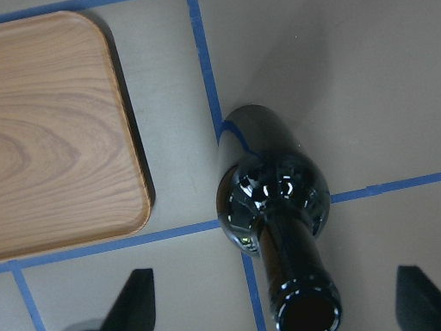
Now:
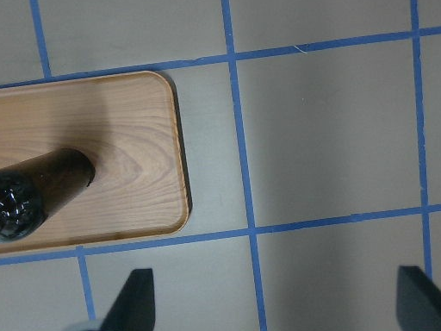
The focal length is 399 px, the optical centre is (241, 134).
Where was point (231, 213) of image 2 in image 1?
[209, 199]
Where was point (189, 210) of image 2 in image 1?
[151, 201]
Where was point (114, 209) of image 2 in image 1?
[49, 208]
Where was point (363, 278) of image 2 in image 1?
[383, 263]
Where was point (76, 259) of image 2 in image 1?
[10, 274]
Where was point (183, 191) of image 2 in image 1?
[139, 178]
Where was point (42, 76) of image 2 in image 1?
out of view
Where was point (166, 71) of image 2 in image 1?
[94, 9]
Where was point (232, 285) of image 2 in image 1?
[219, 286]
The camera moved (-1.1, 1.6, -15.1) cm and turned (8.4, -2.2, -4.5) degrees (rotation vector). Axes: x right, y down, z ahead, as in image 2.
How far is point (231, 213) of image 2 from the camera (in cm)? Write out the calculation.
In image 1: (209, 199)
Lens distortion: small
Without the rotation = (209, 199) rotated by (-8.4, 2.2, 4.5) degrees = (216, 258)
Disparity in y = 258 − 213 = 45 px
Pixels from centre = 258 − 134 = 124 px
Depth = (focal length × move down − pixels from centre × move ahead) / disparity = (399 × 1.6 − 124 × (-15.1)) / 45 = (638.4 − (-1872.4)) / 45 = 2510.8 / 45 = 55.8 cm
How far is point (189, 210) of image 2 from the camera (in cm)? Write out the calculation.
In image 1: (151, 201)
Lens distortion: small
Without the rotation = (151, 201) rotated by (-8.4, 2.2, 4.5) degrees = (157, 255)
Disparity in y = 255 − 210 = 45 px
Pixels from centre = 255 − 134 = 121 px
Depth = (focal length × move down − pixels from centre × move ahead) / disparity = (399 × 1.6 − 121 × (-15.1)) / 45 = (638.4 − (-1827.1)) / 45 = 2465.5 / 45 = 54.8 cm
